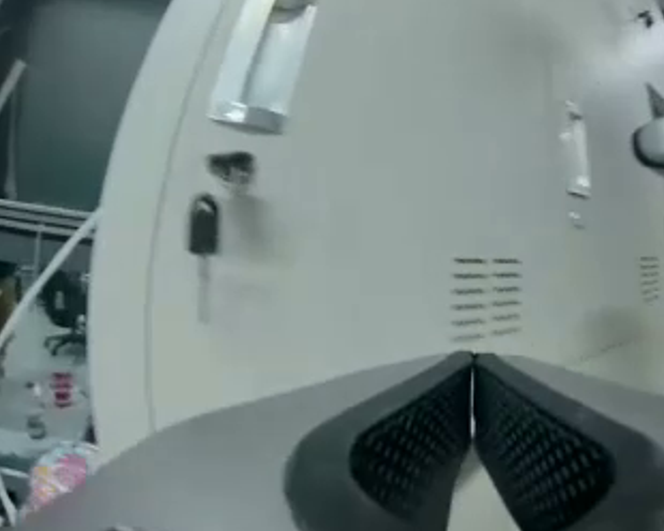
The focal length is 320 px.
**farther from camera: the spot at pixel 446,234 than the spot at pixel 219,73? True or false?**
True

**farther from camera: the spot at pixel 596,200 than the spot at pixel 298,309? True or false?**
True

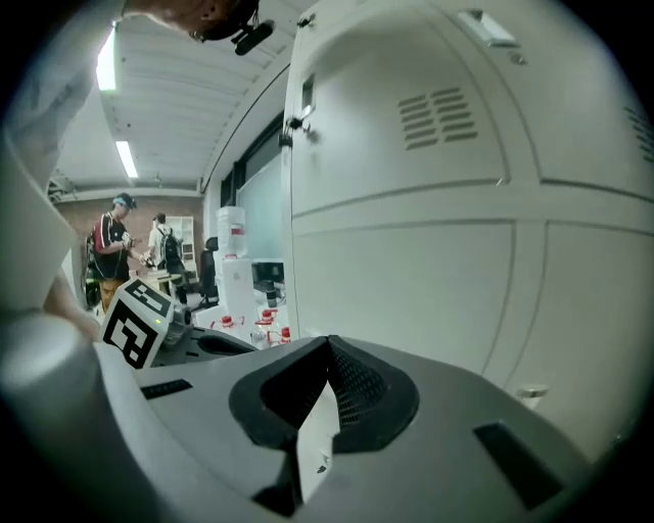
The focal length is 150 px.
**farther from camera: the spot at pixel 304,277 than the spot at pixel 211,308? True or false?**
False

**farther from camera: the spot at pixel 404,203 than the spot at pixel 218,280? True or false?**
False

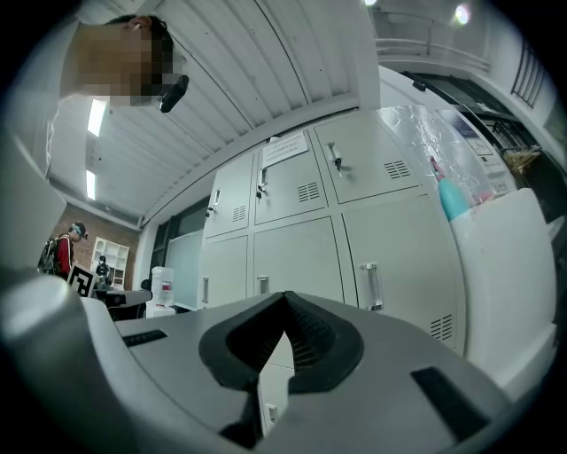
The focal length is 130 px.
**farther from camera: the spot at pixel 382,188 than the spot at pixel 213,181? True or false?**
False

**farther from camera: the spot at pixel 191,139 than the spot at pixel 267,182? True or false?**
True

